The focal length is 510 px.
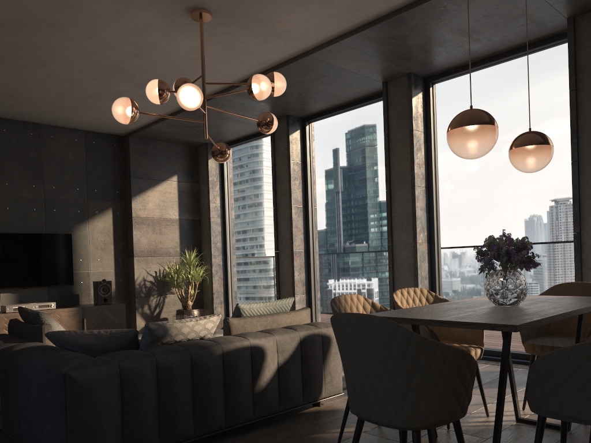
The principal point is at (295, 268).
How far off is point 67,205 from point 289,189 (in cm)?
314

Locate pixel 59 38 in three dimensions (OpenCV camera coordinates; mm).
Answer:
(-2047, -1992, 4415)

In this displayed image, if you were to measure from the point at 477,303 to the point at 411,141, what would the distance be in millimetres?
2953

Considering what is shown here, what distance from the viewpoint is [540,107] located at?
4.74m

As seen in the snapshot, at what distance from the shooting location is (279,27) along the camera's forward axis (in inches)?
171

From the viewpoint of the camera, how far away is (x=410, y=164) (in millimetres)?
5469

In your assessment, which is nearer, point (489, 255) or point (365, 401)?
point (365, 401)

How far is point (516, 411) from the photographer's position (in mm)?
3186

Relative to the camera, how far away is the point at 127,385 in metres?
2.57

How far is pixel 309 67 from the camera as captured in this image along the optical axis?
5160 mm

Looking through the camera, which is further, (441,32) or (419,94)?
(419,94)

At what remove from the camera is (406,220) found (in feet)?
18.1

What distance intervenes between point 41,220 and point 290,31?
14.6ft

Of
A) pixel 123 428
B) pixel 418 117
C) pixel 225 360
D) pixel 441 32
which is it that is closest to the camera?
pixel 123 428

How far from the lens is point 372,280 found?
20.4ft

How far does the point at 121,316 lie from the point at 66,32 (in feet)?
12.9

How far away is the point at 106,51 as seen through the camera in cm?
471

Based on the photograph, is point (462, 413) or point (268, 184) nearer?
point (462, 413)

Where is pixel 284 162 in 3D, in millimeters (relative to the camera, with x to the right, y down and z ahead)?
(-145, -1434, 6902)

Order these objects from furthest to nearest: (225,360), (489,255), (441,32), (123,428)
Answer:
(441,32), (225,360), (489,255), (123,428)

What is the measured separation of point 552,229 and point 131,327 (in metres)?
5.87

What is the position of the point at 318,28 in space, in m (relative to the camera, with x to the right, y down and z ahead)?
(0.20, -2.07, 4.40)

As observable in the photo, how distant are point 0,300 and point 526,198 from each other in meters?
6.33
